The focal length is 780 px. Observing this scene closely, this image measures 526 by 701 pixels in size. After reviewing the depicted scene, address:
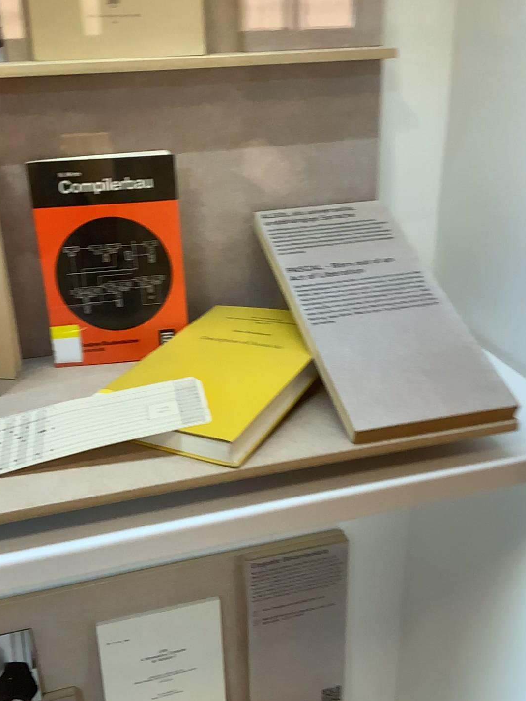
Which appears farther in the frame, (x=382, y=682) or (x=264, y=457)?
(x=382, y=682)

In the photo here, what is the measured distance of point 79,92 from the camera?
2.48 feet

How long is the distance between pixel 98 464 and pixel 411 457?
0.88 feet

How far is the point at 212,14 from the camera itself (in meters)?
0.75

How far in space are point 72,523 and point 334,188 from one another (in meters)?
0.47

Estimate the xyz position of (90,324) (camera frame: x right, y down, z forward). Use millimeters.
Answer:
(-176, -26, 798)

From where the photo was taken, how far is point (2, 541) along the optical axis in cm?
59

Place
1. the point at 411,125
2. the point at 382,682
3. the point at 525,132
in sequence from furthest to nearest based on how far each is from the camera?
the point at 382,682, the point at 411,125, the point at 525,132

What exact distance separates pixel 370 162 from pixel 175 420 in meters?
0.41

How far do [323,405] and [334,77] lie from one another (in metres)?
0.35

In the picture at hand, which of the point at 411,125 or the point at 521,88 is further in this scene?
the point at 411,125

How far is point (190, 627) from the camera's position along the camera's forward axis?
1079mm

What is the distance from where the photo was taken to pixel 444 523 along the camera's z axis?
1.04 meters

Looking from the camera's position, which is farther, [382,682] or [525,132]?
[382,682]

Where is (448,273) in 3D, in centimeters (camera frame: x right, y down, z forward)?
(22, -9, 94)

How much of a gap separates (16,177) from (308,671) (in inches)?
32.7

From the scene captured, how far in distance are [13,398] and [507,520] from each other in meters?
0.56

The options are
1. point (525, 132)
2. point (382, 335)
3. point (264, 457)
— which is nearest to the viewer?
point (264, 457)

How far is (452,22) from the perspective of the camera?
86 cm

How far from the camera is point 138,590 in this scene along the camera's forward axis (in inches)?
41.5

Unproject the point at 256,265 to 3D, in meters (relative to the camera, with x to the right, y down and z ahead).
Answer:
(-0.01, -0.09, 0.88)

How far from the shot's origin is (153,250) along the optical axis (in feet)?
2.61

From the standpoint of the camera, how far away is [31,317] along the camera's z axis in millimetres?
807
